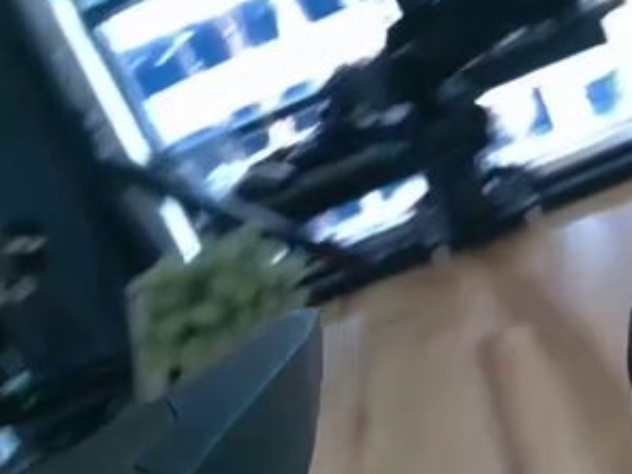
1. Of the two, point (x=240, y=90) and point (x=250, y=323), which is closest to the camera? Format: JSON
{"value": "point (x=250, y=323)"}
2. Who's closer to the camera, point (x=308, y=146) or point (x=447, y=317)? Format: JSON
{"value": "point (x=447, y=317)"}
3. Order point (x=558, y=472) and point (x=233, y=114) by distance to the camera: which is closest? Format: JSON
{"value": "point (x=558, y=472)"}
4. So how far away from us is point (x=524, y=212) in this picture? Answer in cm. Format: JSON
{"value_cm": 71.2}
